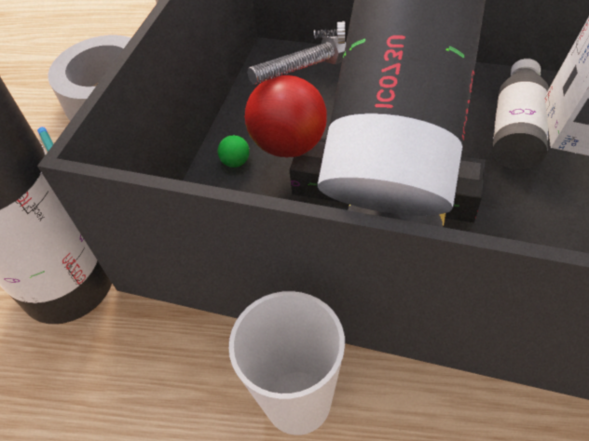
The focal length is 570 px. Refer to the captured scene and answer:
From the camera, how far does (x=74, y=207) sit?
0.423 metres

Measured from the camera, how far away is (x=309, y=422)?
16.11 inches

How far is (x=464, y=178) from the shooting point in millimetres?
525

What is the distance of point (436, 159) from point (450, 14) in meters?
0.092

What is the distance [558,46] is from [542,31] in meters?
0.027

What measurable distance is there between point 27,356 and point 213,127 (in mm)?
304

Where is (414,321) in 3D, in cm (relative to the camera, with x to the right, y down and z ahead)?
(8.7, 7.4, 41.6)

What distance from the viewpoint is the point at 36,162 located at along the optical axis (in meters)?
0.403

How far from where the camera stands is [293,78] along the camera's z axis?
516 mm

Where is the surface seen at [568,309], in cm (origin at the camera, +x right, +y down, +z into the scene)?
(16.8, 5.5, 35.0)

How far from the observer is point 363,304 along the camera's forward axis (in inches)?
16.42

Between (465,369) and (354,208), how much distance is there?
0.518 feet

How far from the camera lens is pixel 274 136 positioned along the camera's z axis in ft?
1.679

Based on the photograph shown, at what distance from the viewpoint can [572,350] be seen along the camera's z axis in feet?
1.267

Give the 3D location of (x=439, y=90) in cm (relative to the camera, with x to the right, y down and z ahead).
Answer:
(8.7, -7.8, 34.3)

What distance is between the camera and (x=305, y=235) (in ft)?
1.205
